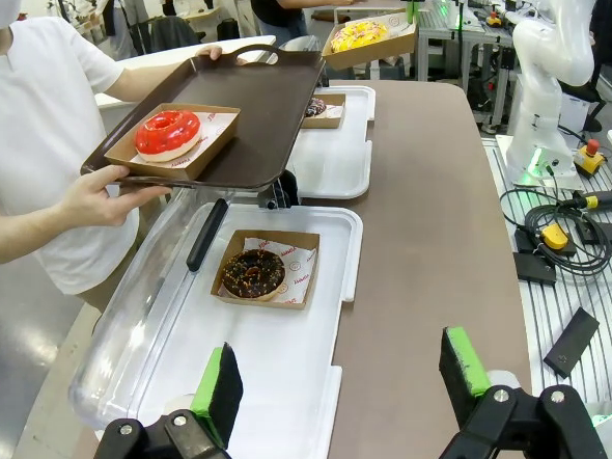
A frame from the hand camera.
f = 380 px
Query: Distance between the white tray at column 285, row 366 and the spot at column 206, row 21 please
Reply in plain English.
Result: Straight-line distance, the white tray at column 285, row 366 to the spot at column 206, row 21: 3.68 m.
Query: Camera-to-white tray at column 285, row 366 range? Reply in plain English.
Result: Along the camera's viewing axis, the white tray at column 285, row 366 is 0.46 m out.
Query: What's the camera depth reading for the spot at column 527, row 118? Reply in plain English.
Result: Along the camera's viewing axis, the spot at column 527, row 118 is 0.81 m out.
